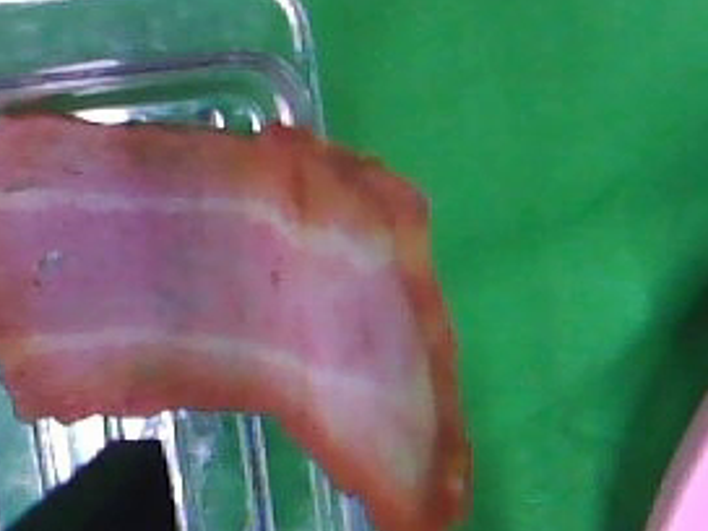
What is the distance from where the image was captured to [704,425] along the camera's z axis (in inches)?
7.92

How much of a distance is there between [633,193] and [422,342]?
10.5cm

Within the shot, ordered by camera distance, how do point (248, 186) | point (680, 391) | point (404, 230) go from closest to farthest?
point (404, 230)
point (248, 186)
point (680, 391)

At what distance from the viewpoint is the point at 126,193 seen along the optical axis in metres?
0.21

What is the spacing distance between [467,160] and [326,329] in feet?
0.22

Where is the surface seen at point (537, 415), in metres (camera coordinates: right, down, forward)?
(0.032, 0.026, 0.226)

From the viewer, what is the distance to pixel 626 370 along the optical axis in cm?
22.6

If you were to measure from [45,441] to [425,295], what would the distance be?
11.6 cm

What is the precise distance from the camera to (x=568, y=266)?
0.728 ft

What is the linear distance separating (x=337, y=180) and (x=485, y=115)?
8.2 centimetres

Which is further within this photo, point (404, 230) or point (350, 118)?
point (350, 118)

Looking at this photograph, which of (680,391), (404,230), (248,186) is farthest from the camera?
(680,391)

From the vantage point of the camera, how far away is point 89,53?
0.691ft

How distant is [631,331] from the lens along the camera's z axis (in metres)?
0.22

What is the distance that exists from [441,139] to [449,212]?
0.041 ft

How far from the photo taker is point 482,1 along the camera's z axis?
213mm

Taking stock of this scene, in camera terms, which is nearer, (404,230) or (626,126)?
(404,230)

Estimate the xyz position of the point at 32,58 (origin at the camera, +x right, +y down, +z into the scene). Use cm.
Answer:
(-5.1, -3.3, 21.0)

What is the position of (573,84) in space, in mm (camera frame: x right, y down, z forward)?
(38, -31, 216)

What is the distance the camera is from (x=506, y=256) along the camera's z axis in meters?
0.22

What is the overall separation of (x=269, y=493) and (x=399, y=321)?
0.10 metres

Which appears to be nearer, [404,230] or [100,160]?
[404,230]

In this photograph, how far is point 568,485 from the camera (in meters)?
0.23
